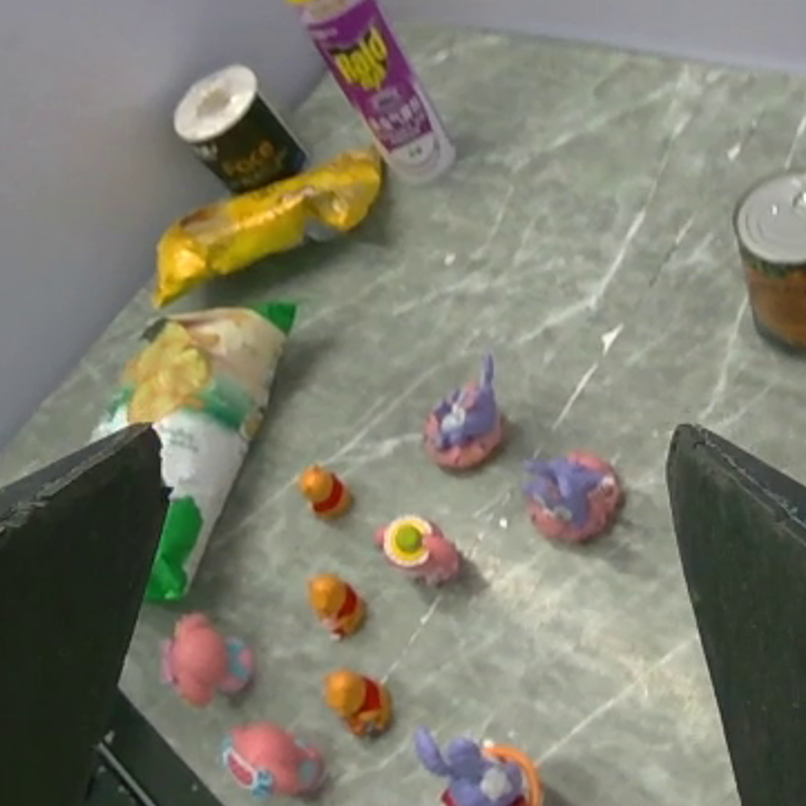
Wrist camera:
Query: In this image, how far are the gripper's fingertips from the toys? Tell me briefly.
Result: 42.9 centimeters, roughly.
